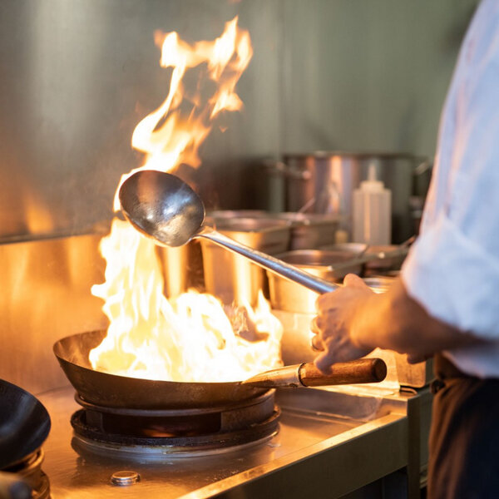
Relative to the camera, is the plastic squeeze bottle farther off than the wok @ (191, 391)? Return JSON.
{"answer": true}

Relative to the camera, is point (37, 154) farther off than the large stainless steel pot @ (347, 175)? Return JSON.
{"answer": false}

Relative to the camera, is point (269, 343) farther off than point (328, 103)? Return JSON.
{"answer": false}

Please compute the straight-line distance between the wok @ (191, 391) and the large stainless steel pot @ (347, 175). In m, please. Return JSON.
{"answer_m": 1.11}

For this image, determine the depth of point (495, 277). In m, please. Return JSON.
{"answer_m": 1.48}

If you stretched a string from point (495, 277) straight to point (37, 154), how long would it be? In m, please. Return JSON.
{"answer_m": 1.03}

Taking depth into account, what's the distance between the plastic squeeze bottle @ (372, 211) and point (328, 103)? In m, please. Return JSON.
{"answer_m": 0.45}

